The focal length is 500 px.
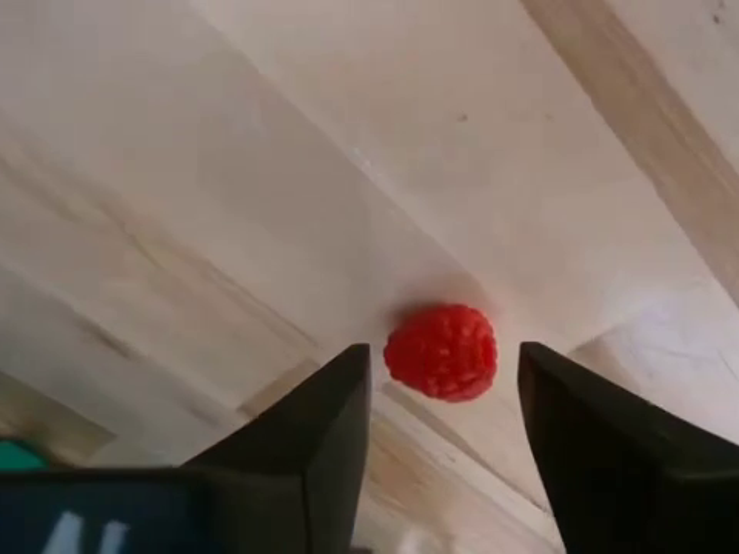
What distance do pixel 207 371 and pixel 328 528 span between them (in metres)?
0.091

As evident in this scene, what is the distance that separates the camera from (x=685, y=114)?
9.1 cm

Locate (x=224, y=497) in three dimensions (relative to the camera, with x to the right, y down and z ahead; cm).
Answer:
(-1.1, 1.7, 3.9)

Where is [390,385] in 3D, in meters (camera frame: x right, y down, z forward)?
(0.006, 0.032, 0.145)

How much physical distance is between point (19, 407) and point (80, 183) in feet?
0.322

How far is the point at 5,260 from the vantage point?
13.5 centimetres

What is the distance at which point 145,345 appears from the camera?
14.7 cm

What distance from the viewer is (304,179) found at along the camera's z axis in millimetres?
110

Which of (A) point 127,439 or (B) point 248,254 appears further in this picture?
(A) point 127,439

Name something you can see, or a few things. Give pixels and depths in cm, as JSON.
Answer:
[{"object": "red raspberry", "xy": [442, 353], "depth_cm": 11.5}]

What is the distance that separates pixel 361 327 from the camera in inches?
5.23

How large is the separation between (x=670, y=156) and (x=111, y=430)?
0.184 metres

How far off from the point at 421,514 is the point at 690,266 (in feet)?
0.425

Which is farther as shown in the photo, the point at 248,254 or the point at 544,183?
the point at 248,254

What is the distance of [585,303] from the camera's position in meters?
0.119

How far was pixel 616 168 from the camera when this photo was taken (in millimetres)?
99

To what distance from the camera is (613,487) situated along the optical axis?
64 mm

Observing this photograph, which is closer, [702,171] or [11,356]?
[702,171]
